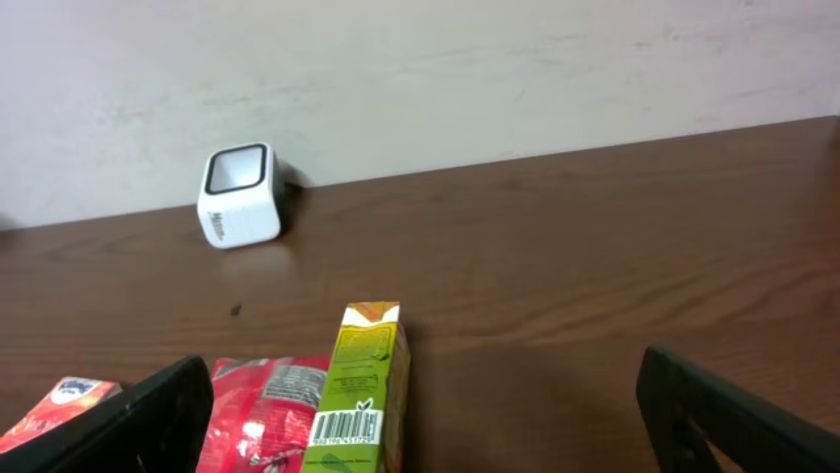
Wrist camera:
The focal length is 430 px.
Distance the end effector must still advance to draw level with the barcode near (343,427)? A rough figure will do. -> Something like 83mm.
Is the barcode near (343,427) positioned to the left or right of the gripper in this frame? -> Left.
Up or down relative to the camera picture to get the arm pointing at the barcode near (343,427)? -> Move the hand down.
